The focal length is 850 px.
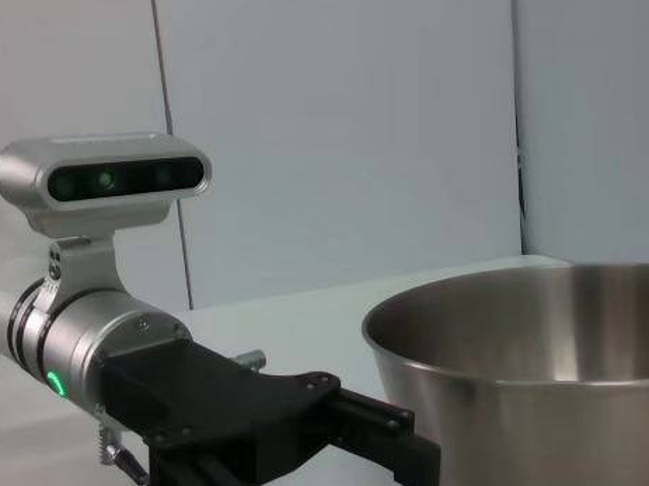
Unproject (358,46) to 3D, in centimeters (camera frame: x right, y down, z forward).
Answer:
(3.7, -21.4, 92.0)

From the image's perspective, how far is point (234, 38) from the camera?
876mm

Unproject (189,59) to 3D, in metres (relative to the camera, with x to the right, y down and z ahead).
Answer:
(-0.136, -0.186, 0.865)

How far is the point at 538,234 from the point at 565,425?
27.06 inches

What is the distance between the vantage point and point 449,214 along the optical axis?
3.243ft

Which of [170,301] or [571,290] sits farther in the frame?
[170,301]

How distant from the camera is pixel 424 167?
3.177 feet

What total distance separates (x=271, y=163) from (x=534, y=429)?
1.967ft

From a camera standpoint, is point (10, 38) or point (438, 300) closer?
point (438, 300)

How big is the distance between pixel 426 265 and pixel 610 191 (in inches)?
9.01

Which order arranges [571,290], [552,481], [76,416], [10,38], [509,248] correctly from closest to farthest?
[552,481], [571,290], [76,416], [10,38], [509,248]

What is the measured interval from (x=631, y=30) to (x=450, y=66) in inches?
8.84

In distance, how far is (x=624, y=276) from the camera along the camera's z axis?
48.2cm

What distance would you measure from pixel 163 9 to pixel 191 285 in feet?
0.93

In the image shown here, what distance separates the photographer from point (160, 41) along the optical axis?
2.804 feet

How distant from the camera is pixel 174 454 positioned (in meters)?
0.28

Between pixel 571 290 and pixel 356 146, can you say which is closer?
pixel 571 290

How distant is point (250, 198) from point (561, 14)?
383mm

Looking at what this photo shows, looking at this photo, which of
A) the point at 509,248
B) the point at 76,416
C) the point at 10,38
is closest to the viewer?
the point at 76,416

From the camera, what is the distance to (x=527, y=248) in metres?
1.03

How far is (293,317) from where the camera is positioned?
0.84 metres

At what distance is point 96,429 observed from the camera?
1.933ft

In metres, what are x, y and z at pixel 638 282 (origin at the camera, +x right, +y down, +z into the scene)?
(0.177, 0.022, 0.475)
